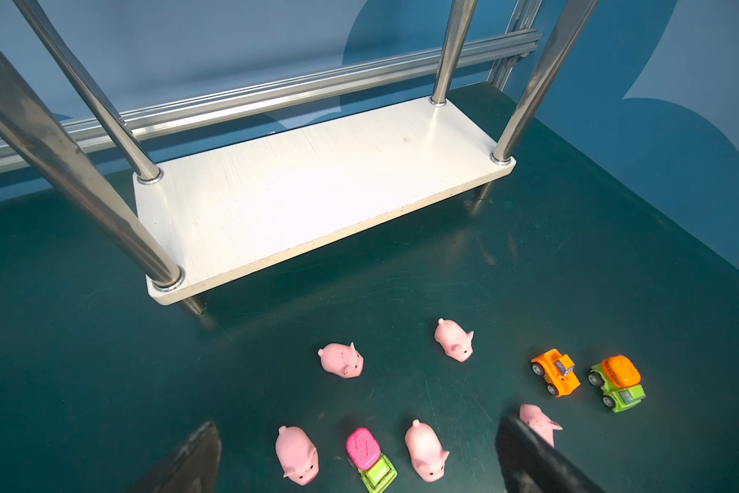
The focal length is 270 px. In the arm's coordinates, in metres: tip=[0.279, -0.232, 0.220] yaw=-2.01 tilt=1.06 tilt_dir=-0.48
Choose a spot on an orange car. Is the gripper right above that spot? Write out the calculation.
Orange car: pixel (551, 365)
Where the gripper would land: (338, 458)
Gap right in the picture ≈ 0.233 m
Gap up in the picture ≈ 0.078 m
Picture right, in the arm's axes = (cos(yaw), sin(yaw)) = (cos(-2.01), sin(-2.01)) = (-0.425, -0.905)
Picture up, in the arm's axes = (-sin(yaw), cos(yaw)) = (0.905, -0.425)
Move = gap right * picture right + gap up * picture up = 0.233 * (-0.425, -0.905) + 0.078 * (0.905, -0.425) = (-0.028, -0.244) m
Goal = tip + move = (0.279, -0.232) + (-0.028, -0.244) = (0.251, -0.476) m
Length of the move = sqrt((-0.028)^2 + (-0.244)^2) = 0.246 m
Lined up (within 0.02 m)? 0.246 >= 0.02, so no
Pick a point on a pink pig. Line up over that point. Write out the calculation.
Pink pig: pixel (453, 337)
Where the gripper would land: (338, 458)
Gap right in the picture ≈ 0.126 m
Gap up in the picture ≈ 0.105 m
Picture right, in the arm's axes = (cos(yaw), sin(yaw)) = (cos(-2.01), sin(-2.01)) = (-0.425, -0.905)
Picture up, in the arm's axes = (-sin(yaw), cos(yaw)) = (0.905, -0.425)
Move = gap right * picture right + gap up * picture up = 0.126 * (-0.425, -0.905) + 0.105 * (0.905, -0.425) = (0.041, -0.159) m
Goal = tip + move = (0.279, -0.232) + (0.041, -0.159) = (0.320, -0.391) m
Length of the move = sqrt(0.041^2 + (-0.159)^2) = 0.164 m
Already lined up (within 0.02 m)? 0.164 >= 0.02, so no
